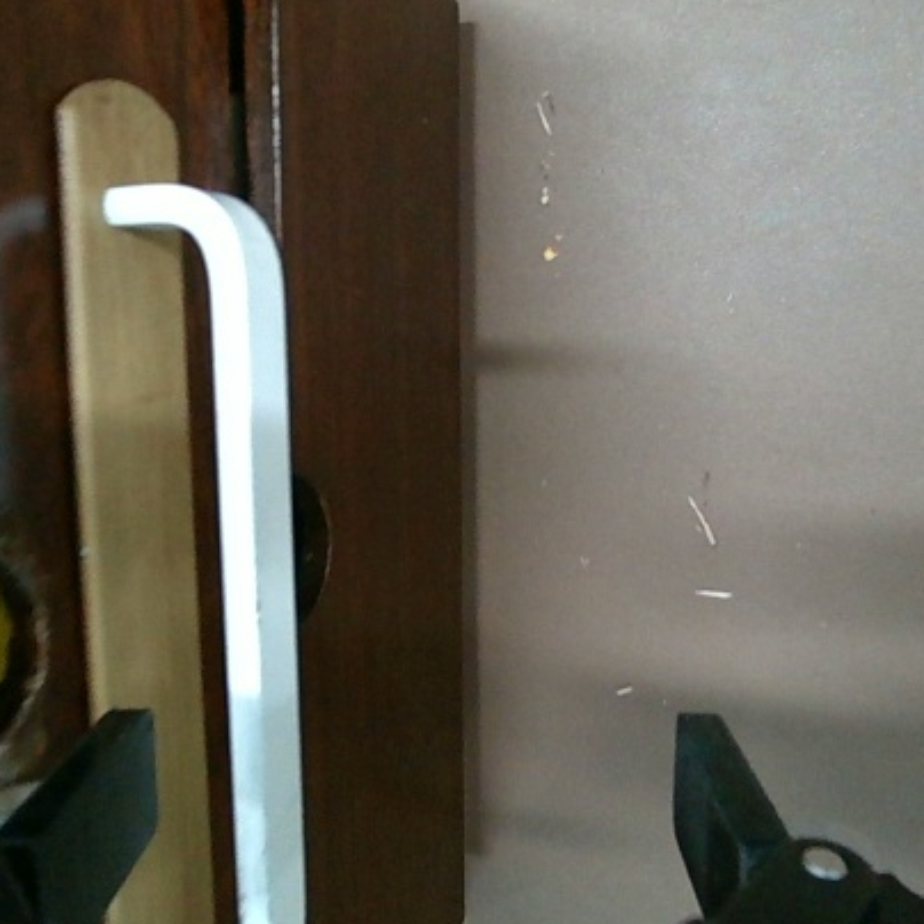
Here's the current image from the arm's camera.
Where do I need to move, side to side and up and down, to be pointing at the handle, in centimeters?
3.3 to the left, 9.1 up
